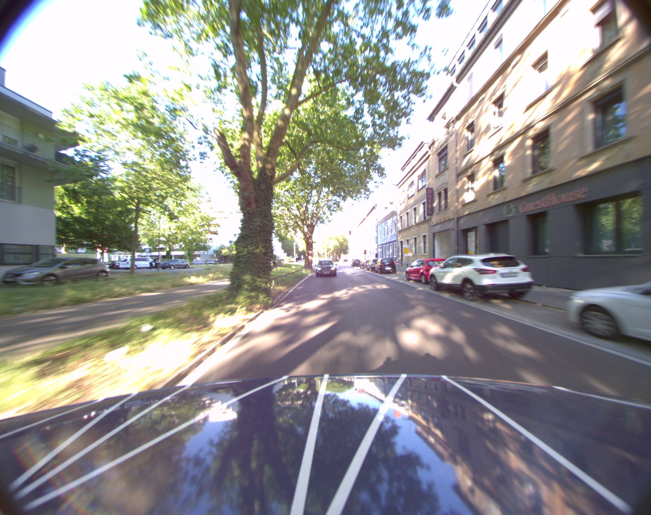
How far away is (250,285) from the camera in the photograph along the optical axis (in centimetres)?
717

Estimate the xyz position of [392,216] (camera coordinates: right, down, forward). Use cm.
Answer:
(989, -660, 3447)

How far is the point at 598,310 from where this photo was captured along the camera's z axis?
4.21 meters

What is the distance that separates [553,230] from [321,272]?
45.2 ft

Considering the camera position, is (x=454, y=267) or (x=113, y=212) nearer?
(x=454, y=267)

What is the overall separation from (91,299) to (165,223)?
41999mm

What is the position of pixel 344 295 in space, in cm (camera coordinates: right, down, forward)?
(78, 154, 1006)

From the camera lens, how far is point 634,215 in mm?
7605

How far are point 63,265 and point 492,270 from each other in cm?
2046

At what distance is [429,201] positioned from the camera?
20.3 metres

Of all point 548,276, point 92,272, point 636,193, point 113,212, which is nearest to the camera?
point 636,193

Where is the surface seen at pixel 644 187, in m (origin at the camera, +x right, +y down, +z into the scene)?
(9.47, -2.16, 6.81)

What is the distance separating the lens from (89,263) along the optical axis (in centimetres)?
1393

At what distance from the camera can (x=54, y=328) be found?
15.8 feet

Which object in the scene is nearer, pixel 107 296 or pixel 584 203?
pixel 107 296

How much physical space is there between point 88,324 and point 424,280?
13155 millimetres

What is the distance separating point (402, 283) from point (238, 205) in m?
11.1

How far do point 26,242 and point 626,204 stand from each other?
3165 cm

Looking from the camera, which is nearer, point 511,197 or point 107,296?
point 107,296

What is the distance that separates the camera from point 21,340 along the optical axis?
13.5ft

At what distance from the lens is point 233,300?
23.0ft

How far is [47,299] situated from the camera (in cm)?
620

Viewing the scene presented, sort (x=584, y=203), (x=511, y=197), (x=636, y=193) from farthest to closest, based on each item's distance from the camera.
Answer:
(x=511, y=197)
(x=584, y=203)
(x=636, y=193)
